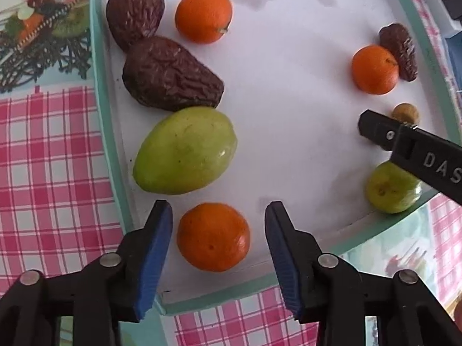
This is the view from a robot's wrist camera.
Let's figure out how wide the smooth green mango-shaped fruit is. Give it in mm. A rough figure will do. Just the number.
Answer: 36
What's the distance from my viewpoint to the small round orange tangerine? Give it in mm. A rough figure will do. Just the number.
Answer: 120
distance from the small round orange tangerine at column 214, row 237 to the smooth green mango-shaped fruit at column 186, row 151? Give it in mm. A rough figure will do. Just the number.
Answer: 41
What's the range from the camera to the smooth green mango-shaped fruit? Give it in mm. A rough figure will do. Just the number.
Answer: 119
Sanity check: how long is the smooth green mango-shaped fruit really? Give it in mm. A rough figure will do. Just the number.
Answer: 52
